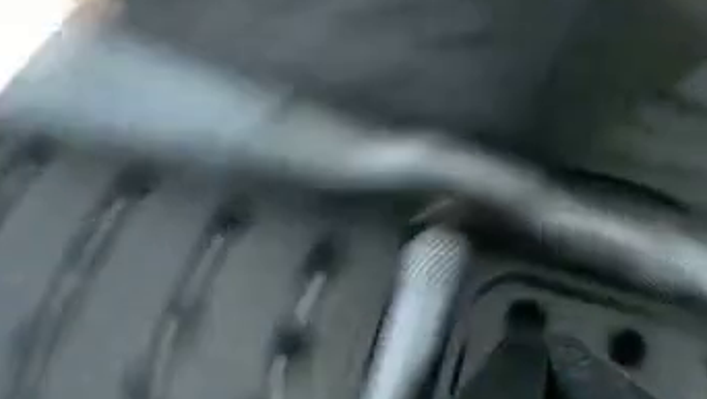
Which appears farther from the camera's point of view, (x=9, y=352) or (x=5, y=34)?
(x=5, y=34)

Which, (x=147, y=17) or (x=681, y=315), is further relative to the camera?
(x=147, y=17)

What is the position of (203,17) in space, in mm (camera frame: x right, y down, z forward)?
(-31, -38, 151)

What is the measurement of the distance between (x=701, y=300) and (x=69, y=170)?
117 millimetres

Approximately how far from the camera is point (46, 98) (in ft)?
0.460

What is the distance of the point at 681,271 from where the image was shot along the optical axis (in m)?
0.114

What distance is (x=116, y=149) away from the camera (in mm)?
133

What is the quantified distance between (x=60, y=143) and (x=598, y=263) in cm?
10.1

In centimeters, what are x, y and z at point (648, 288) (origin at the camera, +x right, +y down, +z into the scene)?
(5.3, 1.6, 11.3)

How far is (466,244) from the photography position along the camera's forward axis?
11.8 cm

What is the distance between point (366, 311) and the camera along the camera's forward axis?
4.49 inches

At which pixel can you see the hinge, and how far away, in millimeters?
(416,304), 113 millimeters

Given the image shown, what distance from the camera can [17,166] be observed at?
0.433 feet

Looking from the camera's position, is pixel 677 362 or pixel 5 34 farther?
pixel 5 34

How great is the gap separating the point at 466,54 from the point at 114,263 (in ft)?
0.258

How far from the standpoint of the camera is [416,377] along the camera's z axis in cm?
10.9

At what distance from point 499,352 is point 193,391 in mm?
53

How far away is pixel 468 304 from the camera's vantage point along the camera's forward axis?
113mm
